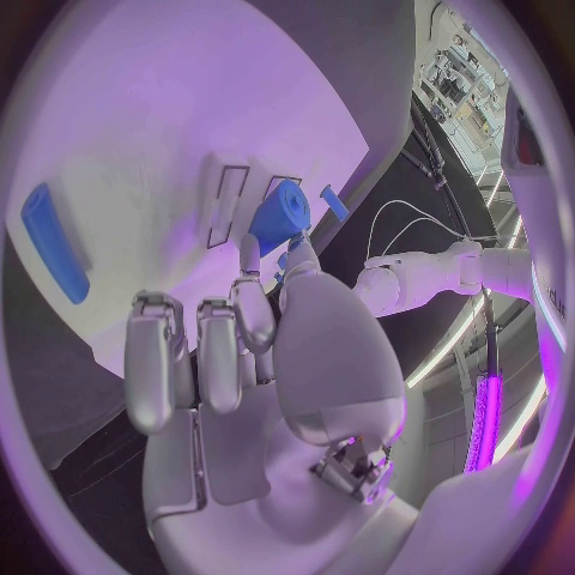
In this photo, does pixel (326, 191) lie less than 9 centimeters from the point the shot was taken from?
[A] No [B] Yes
[A]
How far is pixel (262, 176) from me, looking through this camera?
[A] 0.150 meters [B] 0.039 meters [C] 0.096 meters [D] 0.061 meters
[C]
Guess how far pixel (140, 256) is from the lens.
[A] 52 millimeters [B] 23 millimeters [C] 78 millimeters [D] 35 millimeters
[C]
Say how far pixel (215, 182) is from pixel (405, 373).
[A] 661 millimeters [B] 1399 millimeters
[B]
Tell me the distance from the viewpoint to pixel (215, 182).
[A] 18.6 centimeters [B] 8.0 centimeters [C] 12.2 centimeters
[B]
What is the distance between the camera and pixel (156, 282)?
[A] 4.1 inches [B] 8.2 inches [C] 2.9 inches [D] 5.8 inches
[A]
